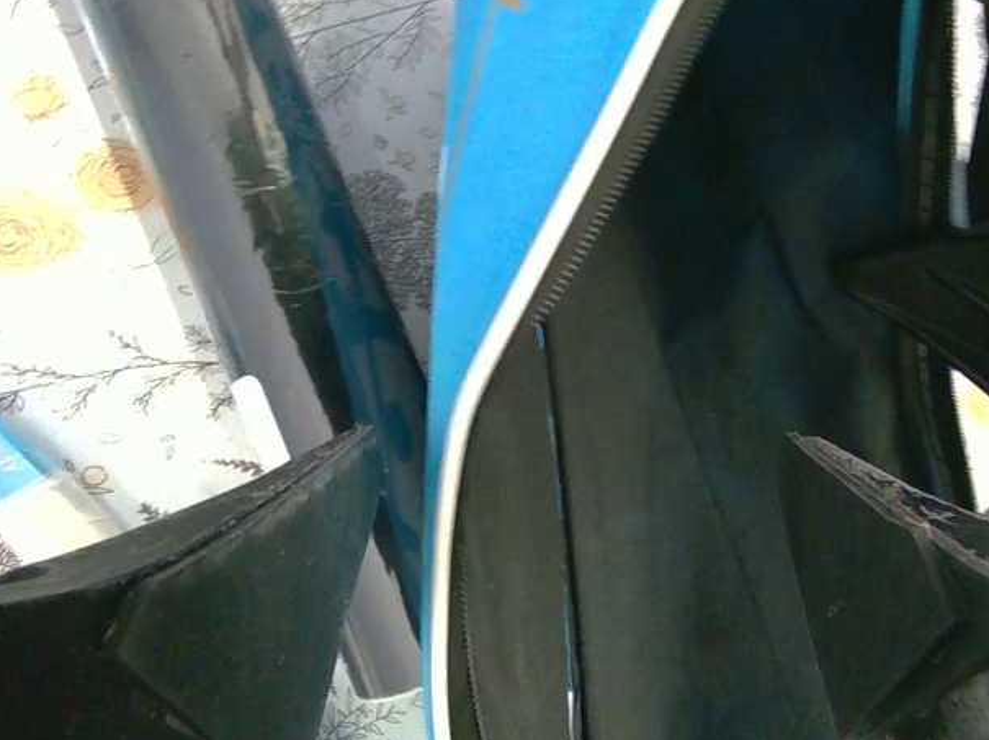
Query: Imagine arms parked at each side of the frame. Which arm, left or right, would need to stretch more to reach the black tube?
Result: right
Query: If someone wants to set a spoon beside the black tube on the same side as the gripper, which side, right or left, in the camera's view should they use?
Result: right
